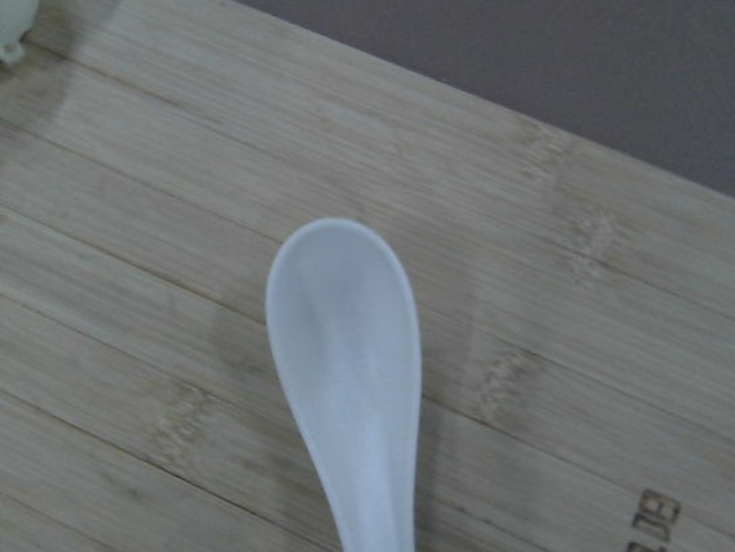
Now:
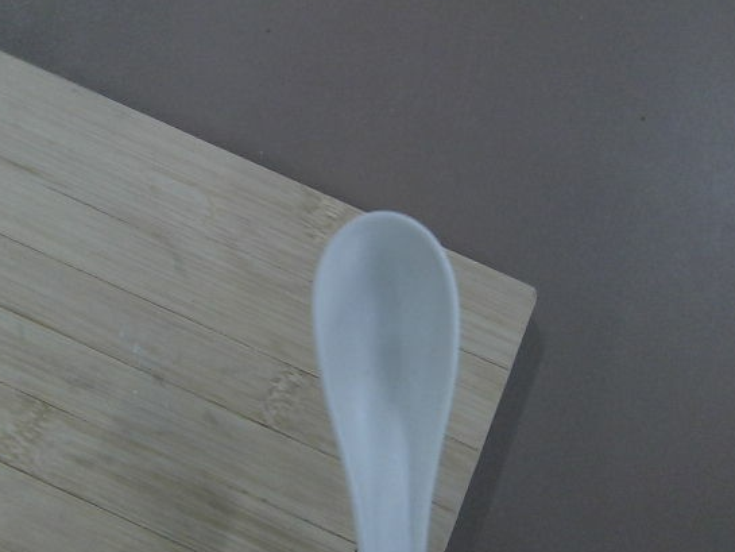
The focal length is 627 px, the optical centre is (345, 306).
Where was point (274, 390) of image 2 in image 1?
[493, 377]
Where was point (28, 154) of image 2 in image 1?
[171, 83]
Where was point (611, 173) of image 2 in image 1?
out of view
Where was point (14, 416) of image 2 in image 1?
[167, 408]
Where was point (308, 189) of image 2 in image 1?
[520, 116]
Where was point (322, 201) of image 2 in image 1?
[540, 131]
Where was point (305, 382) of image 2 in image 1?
[533, 366]
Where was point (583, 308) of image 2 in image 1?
out of view
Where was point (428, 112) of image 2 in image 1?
[658, 19]
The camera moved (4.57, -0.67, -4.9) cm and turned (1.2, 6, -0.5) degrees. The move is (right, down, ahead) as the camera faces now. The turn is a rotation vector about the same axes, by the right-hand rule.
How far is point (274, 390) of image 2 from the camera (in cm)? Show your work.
Match in image 1: (493, 377)
Lens distortion: small
With the camera's turn undone = (493, 377) rotated by (-1.2, -6, 0.5) degrees = (425, 390)
Shift in x = 425 - 274 = 151 px
Pixels from centre = 425 - 345 = 80 px
Depth = (focal length × move right - pixels from centre × move ahead) / shift = (627 × 4.57 - 80 × (-4.9)) / 151 = (2865.39 - (-392)) / 151 = 3257.39 / 151 = 21.6 cm
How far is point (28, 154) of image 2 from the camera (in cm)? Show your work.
Match in image 1: (171, 83)
Lens distortion: small
With the camera's turn undone = (171, 83) rotated by (-1.2, -6, 0.5) degrees = (101, 88)
Shift in x = 101 - 28 = 73 px
Pixels from centre = 101 - 345 = -244 px
Depth = (focal length × move right - pixels from centre × move ahead) / shift = (627 × 4.57 - (-244) × (-4.9)) / 73 = (2865.39 - 1195.6) / 73 = 1669.79 / 73 = 22.9 cm
